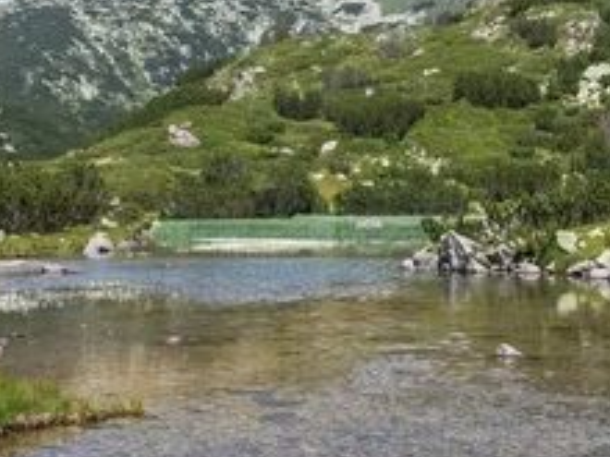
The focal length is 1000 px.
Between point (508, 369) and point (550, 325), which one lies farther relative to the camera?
point (550, 325)

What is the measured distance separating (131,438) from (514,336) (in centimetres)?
2430

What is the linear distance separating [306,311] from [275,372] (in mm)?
21767

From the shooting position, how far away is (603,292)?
67872 millimetres

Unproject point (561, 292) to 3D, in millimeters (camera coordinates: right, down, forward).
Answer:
(17801, 4398, 69009)

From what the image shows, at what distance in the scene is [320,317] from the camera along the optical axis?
5601cm

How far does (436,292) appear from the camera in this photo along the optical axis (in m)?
72.3

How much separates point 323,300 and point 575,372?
30.9m

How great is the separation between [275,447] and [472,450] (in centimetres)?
493

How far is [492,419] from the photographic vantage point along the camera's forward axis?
94.0 ft

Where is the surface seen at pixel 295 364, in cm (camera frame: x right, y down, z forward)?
(-32, 523, 3929)

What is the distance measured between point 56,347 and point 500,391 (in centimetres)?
2062

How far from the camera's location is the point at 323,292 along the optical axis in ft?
236

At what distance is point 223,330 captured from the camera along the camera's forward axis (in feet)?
164

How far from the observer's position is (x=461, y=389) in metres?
33.7

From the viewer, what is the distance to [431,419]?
2882cm

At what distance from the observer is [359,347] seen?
4369cm

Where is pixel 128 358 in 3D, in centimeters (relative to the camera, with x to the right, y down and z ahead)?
(-704, 522, 4129)

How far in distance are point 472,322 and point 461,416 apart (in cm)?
2397
